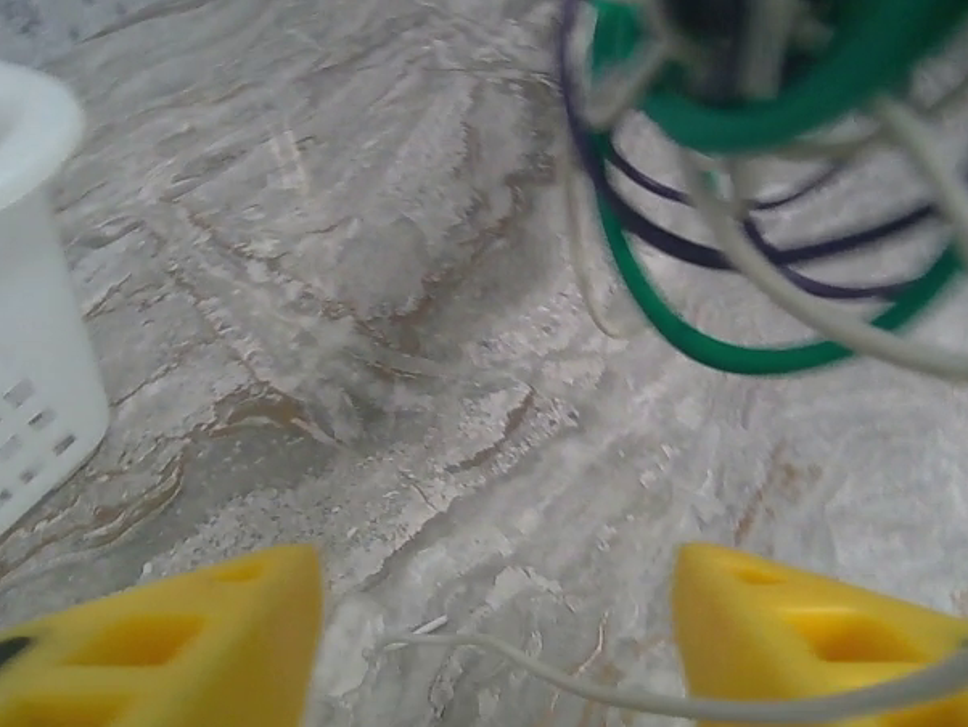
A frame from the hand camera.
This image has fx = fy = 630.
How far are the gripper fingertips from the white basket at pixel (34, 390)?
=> The white basket at pixel (34, 390) is located 14.1 centimeters from the end effector's fingertips.
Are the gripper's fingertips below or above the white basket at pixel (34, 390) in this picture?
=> In the picture, the gripper's fingertips are below the white basket at pixel (34, 390).
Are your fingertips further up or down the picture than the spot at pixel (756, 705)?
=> In the picture, the fingertips appear further up.
